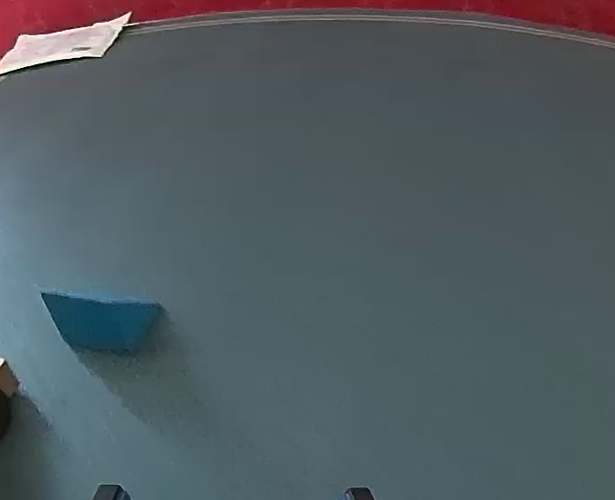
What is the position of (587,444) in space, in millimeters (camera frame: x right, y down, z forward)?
(86, 53, 146)

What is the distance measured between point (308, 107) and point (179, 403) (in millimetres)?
216

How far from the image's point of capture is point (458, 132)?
29.8 centimetres

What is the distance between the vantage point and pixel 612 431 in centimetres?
14.8

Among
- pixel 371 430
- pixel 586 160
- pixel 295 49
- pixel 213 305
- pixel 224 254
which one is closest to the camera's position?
pixel 371 430

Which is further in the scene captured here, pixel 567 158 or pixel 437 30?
pixel 437 30

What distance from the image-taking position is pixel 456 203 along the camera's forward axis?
0.245 meters

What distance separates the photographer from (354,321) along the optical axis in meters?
0.190

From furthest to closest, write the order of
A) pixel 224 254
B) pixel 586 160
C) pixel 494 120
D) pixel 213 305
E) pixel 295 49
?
pixel 295 49 → pixel 494 120 → pixel 586 160 → pixel 224 254 → pixel 213 305

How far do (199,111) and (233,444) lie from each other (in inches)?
9.40

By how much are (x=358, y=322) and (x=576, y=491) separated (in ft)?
0.299

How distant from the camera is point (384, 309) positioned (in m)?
0.194

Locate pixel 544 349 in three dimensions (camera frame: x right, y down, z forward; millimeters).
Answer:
(81, 30, 176)

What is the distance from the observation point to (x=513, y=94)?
0.340 meters

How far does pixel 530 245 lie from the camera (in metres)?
0.220

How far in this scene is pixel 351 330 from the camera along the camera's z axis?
0.187m

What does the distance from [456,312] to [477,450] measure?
56mm

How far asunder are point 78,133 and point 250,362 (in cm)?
23.1

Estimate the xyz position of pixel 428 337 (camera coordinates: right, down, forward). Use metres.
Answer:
(0.041, 0.028, 0.183)

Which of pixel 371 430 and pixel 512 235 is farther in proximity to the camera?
pixel 512 235

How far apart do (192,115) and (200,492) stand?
0.249 meters

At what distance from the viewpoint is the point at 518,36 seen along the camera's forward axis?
0.441 meters
